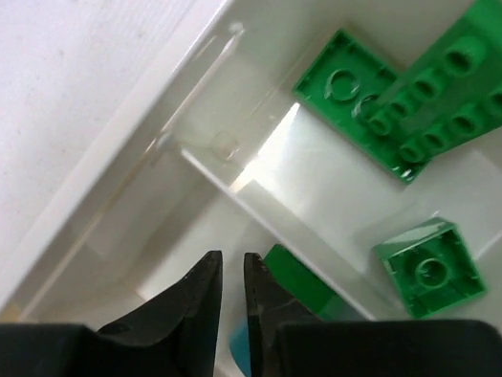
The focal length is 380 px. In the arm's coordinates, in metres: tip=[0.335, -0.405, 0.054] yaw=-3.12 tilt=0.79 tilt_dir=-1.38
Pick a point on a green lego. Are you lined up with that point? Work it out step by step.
Green lego: pixel (432, 271)
Spot straight below the gripper: (253, 243)
Offset right in the picture: about 0.076 m
Offset up in the picture: about -0.005 m
Picture right, in the arm's axes = (cos(yaw), sin(yaw)) = (cos(-3.12), sin(-3.12)) = (-1.000, -0.022)
Picture up, in the arm's axes = (-sin(yaw), cos(yaw)) = (0.022, -1.000)
Move = offset right * picture right + offset up * picture up = 0.076 * (-1.000, -0.022) + (-0.005) * (0.022, -1.000) = (-0.076, 0.003) m
Goal = tip + move = (0.335, -0.405) + (-0.076, 0.003) = (0.259, -0.402) m
Distance to move = sqrt((-0.076)^2 + 0.003^2) = 0.076 m
Lined up (within 0.02 m)? 0.076 >= 0.02, so no
